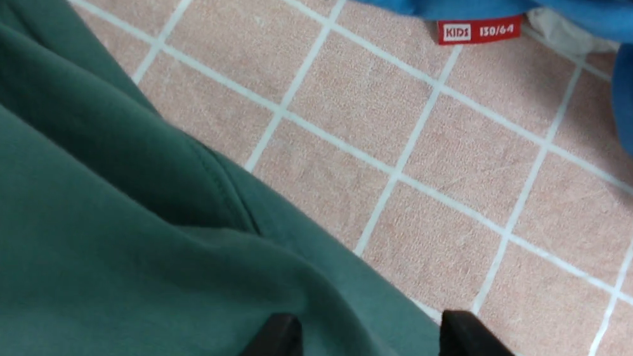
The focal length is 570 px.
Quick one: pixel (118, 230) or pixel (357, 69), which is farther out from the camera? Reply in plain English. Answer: Of pixel (357, 69) and pixel (118, 230), the one sitting further away is pixel (357, 69).
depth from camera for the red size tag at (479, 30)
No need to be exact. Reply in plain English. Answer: The camera sees the red size tag at (479, 30) at a depth of 21 centimetres.
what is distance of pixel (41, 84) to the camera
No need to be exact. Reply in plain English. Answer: The camera is separated from pixel (41, 84) by 18 centimetres.
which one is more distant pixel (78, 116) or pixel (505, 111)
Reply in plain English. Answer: Comparing pixel (78, 116) with pixel (505, 111), the object at greater depth is pixel (505, 111).
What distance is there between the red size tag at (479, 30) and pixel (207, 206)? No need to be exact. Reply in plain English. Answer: The estimated distance from pixel (207, 206) to the red size tag at (479, 30) is 12 centimetres.
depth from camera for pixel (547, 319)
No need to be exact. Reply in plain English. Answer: Seen from the camera, pixel (547, 319) lies at a depth of 20 centimetres.
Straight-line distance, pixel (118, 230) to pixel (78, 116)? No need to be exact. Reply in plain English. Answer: The estimated distance from pixel (78, 116) to pixel (118, 230) is 4 centimetres.
